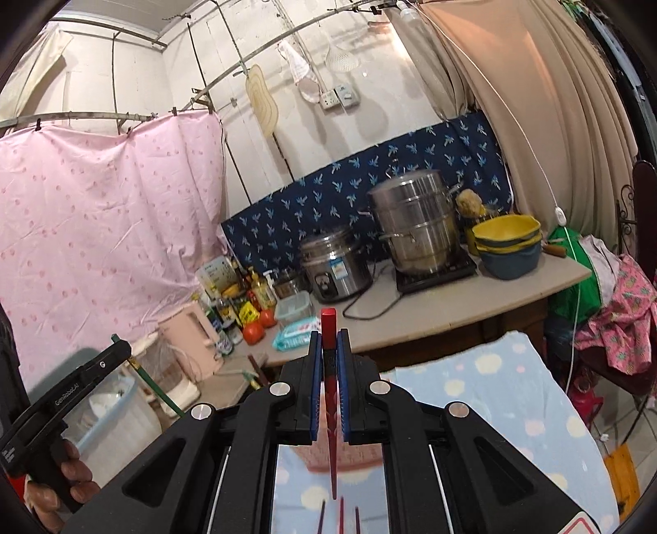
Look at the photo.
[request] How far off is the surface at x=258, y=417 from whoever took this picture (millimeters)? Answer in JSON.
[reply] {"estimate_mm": 63}
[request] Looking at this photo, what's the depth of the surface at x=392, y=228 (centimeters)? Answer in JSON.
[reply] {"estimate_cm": 79}
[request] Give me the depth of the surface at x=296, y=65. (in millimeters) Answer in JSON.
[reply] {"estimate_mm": 797}
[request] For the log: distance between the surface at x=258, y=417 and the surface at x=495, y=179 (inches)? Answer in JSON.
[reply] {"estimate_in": 44}
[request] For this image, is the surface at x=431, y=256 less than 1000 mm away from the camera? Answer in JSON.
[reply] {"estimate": true}
